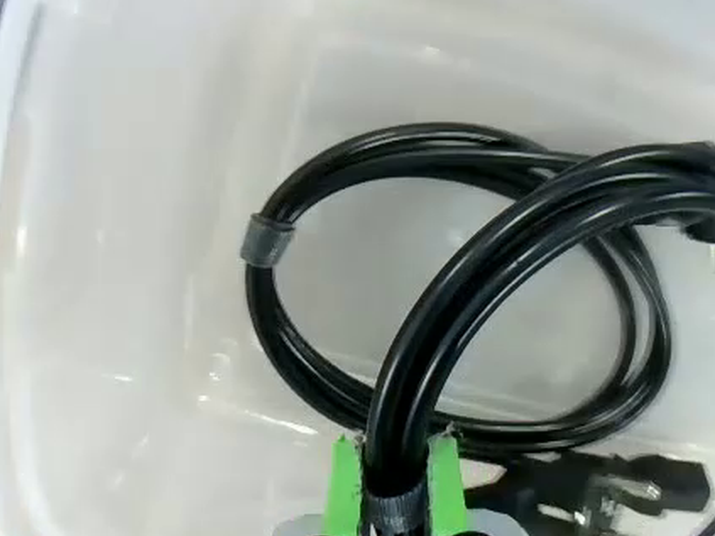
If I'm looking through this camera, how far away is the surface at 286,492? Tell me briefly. Roughly 24.0 cm from the viewpoint.
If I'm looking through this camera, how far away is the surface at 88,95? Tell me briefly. Roughly 21.6 cm from the viewpoint.
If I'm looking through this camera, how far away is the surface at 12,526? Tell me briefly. Roughly 24.5 cm from the viewpoint.
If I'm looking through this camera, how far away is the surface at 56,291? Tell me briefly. Roughly 22.7 cm from the viewpoint.
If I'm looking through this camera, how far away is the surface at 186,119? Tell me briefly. Roughly 21.3 cm from the viewpoint.
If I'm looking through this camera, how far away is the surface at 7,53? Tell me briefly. Roughly 21.1 cm from the viewpoint.
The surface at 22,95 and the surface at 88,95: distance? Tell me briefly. Somewhere around 3.1 cm.
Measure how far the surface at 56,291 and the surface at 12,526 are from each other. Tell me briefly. Somewhere around 12.3 cm.
